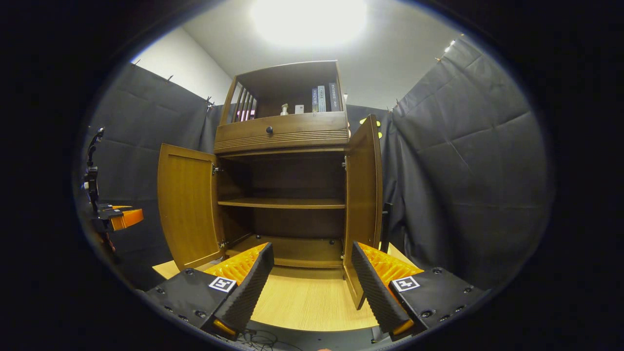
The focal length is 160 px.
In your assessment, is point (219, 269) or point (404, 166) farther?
point (404, 166)

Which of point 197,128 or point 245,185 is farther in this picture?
point 197,128

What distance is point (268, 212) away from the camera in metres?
0.94

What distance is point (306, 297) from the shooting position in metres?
0.42

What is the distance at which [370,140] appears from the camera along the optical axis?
278 millimetres

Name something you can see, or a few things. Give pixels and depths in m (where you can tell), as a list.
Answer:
- dark handle (385, 226)
- wooden tabletop (302, 302)
- shoe cabinet (287, 131): 0.547 m

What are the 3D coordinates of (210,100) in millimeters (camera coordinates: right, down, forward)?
(-1110, -958, 1206)

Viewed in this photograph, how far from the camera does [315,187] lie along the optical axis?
34.88 inches

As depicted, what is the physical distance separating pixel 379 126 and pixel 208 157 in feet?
4.43

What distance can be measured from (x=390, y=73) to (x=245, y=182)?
2.10 metres

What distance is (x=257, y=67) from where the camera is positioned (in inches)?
59.39

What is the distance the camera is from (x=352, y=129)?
49.88 inches

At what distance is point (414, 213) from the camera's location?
2.951ft

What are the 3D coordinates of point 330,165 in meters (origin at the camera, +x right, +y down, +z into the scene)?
(0.098, -0.087, 0.879)

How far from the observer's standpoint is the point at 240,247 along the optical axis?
26.13 inches

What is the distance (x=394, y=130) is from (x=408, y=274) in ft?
4.71

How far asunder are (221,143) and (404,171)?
1.19 m

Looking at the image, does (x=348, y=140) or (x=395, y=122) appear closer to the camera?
(x=348, y=140)
